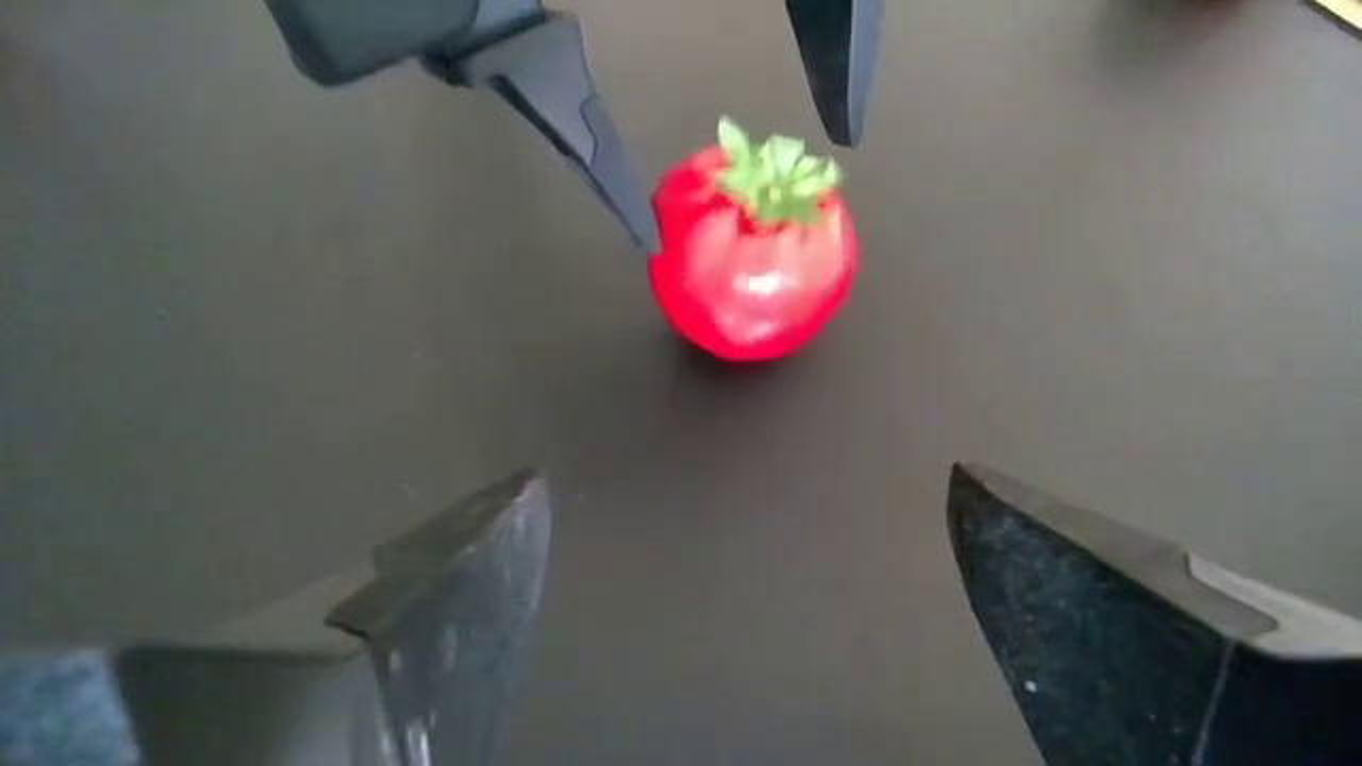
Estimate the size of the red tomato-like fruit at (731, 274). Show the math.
Real size ~ 6.9 cm
Opposite edges: (691, 341), (804, 153)
Size in pixels = sqrt((804 - 691)**2 + (341 - 153)**2) = 219 px
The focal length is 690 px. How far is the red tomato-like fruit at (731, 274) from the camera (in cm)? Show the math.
Distance = focal length * real size / size in pixels = 690 * 6.9 / 219 = 21.7 cm
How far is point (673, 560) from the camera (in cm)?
21.6
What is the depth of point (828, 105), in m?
0.22
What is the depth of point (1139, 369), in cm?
23.6
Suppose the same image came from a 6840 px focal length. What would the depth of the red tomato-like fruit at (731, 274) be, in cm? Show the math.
Distance = focal length * real size / size in pixels = 6840 * 6.9 / 219 = 215.5 cm
